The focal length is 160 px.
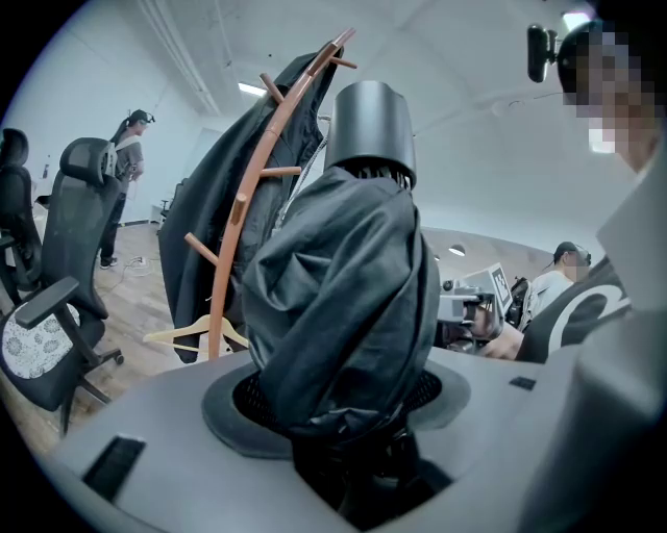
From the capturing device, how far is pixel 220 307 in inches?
13.36

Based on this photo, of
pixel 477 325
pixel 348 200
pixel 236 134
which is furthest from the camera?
pixel 236 134

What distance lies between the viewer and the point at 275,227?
0.40m

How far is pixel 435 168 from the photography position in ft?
9.89

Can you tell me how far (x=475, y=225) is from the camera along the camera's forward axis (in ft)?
8.15

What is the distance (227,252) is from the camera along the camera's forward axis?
1.008ft

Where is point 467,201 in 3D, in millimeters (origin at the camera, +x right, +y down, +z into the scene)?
(2820, -1382, 2638)

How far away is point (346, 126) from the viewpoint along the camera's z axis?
3.09 inches

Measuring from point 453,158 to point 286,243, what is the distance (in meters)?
4.09

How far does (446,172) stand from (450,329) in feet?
13.95

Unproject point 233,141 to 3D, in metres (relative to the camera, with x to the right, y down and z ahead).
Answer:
(-0.233, -0.288, 0.267)

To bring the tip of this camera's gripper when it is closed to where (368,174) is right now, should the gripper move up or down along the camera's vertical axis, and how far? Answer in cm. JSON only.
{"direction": "up", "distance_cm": 10.4}

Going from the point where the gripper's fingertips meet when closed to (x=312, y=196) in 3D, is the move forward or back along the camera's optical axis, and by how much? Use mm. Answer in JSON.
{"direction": "back", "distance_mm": 31}

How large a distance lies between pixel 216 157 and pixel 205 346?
1.753 feet

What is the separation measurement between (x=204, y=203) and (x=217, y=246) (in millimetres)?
109

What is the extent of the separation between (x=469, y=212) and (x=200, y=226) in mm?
4034

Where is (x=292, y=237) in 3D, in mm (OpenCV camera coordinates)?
(-20, -13, 70)

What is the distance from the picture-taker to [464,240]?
3354 mm

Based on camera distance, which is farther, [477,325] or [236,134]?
[236,134]

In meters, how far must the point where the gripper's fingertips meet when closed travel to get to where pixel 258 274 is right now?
0.08

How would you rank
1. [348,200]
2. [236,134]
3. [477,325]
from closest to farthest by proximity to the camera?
[348,200] → [477,325] → [236,134]

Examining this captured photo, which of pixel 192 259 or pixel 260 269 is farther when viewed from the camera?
pixel 192 259

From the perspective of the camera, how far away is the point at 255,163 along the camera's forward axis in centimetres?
27.5

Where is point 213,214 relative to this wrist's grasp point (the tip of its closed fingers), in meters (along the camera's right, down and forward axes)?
(-0.294, -0.173, 0.196)

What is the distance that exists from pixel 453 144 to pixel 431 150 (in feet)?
1.86

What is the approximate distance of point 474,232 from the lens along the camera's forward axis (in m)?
2.48

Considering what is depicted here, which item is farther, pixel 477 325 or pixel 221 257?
pixel 221 257
